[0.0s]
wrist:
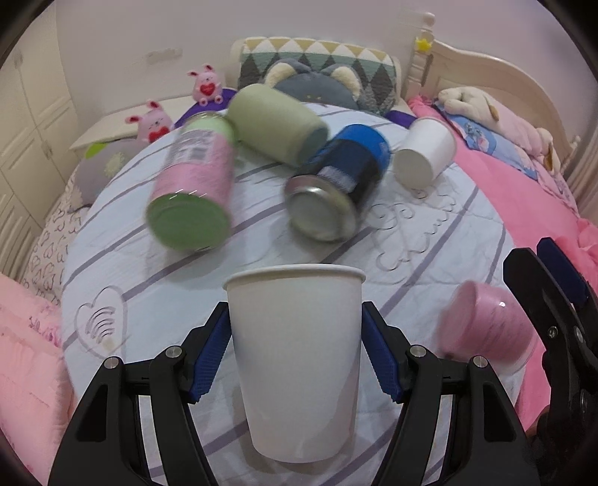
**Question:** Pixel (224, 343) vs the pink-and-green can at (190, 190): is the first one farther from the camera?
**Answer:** No

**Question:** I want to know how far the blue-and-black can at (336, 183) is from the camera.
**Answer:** 14.9 centimetres

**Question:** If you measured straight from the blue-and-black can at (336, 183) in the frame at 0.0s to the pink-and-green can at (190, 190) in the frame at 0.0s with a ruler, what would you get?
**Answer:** 9.5 centimetres

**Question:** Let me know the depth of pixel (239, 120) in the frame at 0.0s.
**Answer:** 22.4 centimetres

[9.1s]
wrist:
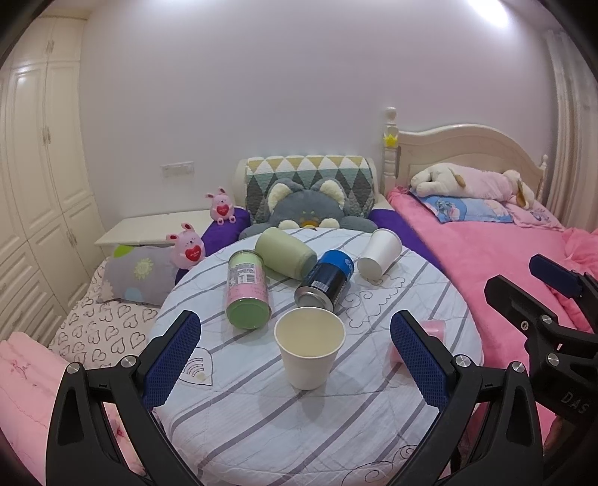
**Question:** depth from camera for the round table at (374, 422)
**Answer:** 19.3 centimetres

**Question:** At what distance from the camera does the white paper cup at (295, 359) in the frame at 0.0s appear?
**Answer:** 8.2 centimetres

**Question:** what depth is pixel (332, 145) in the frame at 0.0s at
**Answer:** 18.2 centimetres

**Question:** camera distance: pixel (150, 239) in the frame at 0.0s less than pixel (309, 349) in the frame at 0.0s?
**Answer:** No

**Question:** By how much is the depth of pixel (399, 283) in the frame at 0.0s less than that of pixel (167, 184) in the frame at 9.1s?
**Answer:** 119.1 centimetres

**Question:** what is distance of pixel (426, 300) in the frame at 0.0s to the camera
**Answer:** 16.4 centimetres

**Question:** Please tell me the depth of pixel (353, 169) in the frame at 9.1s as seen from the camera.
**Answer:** 114.3 centimetres

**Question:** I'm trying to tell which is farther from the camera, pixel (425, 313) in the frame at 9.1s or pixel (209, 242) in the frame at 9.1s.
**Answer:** Pixel (209, 242) in the frame at 9.1s

